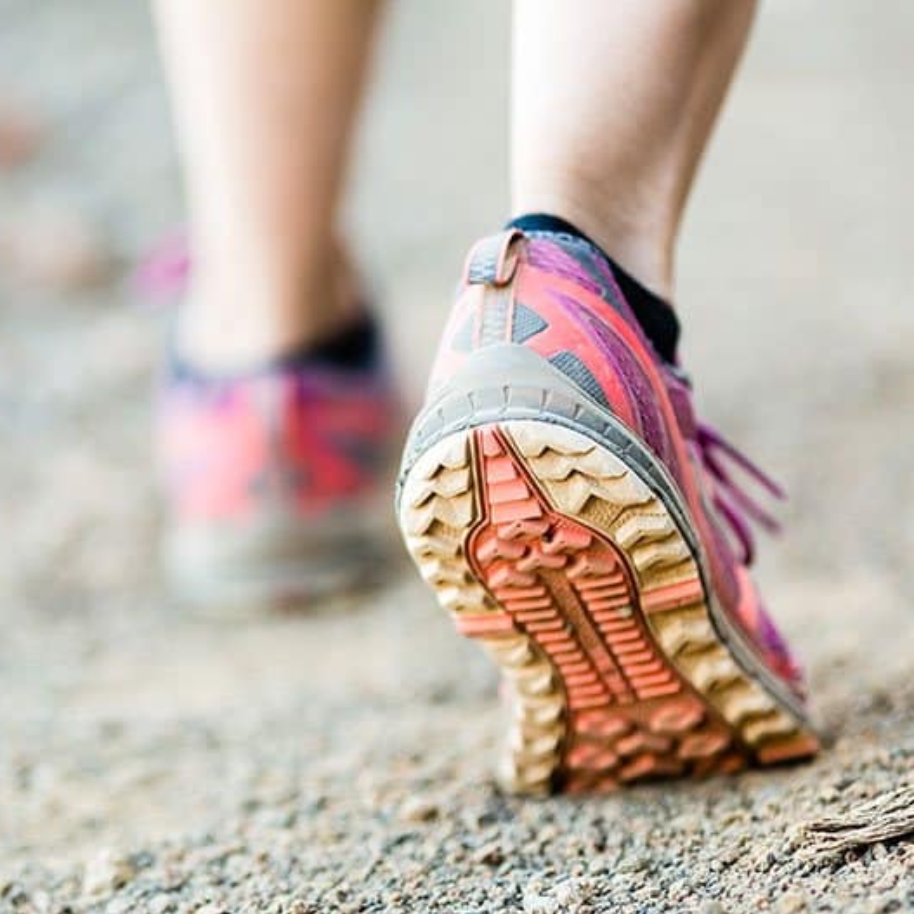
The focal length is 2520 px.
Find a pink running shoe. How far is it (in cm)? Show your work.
Pixel: (590, 531)
Edge pixels: (481, 245), (684, 770)
Span in the image = sqrt((684 - 481)^2 + (770 - 245)^2) = 563 px
Actual span ≈ 18.0 cm
Depth = focal length * actual span / span in the image = 2520 * 18.0 / 563 = 80.6 cm
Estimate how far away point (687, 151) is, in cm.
84.5
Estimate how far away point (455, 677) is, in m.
1.132
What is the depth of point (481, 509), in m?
0.775
